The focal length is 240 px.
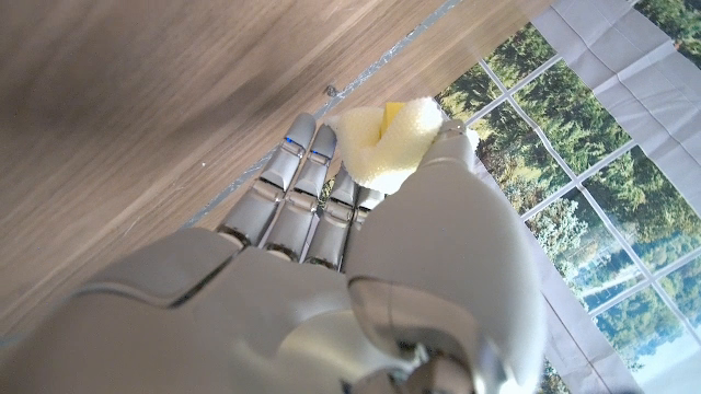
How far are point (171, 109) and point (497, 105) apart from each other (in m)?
0.520

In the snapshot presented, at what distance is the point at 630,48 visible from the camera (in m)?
0.442

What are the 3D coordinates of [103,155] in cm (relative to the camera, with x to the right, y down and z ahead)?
(-14.7, -2.7, 14.3)

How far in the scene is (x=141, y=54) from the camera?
0.112 m

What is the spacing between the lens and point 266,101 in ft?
0.629

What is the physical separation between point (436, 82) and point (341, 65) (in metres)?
0.276

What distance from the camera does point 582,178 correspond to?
0.441m

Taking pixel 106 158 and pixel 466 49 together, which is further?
pixel 466 49

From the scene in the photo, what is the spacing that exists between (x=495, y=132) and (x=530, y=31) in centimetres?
19.6

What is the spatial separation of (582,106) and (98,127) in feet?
2.140

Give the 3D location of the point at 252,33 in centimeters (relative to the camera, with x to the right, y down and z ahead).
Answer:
(-5.8, -9.0, 13.8)

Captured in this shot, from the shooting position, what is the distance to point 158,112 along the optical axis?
0.141 meters

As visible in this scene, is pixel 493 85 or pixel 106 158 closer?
pixel 106 158

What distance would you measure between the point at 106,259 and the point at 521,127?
0.630m

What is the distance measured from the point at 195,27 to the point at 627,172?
2.102 ft

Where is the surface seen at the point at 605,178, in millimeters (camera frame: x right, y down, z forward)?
(449, -44, 436)

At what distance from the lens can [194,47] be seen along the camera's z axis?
0.124 metres

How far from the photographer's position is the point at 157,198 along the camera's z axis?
0.207 meters

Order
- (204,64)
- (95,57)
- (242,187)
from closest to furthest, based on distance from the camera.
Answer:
(95,57), (204,64), (242,187)

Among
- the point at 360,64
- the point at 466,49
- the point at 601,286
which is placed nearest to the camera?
the point at 360,64

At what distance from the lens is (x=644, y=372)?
0.417 m

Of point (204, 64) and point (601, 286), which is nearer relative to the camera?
point (204, 64)

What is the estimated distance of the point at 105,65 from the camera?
0.107m
